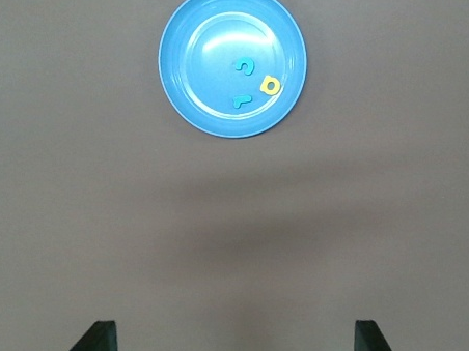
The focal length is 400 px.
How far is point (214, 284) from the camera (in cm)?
64.1
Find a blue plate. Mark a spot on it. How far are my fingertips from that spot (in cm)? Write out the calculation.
Where the fingertips would meet: at (237, 329), depth ≈ 16.4 cm
Blue plate: at (232, 61), depth ≈ 55.2 cm
Forward = object depth - fingertip depth = 55.2 - 16.4 = 38.8 cm
Right of the fingertips ≈ -3.1 cm
Down from the fingertips ≈ -22.2 cm
Distance = √(forward² + right² + down²) = √(38.8² + (-3.1)² + (-22.2)²) = 44.8 cm
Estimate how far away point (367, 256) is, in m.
0.626
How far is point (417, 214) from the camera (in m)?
0.608
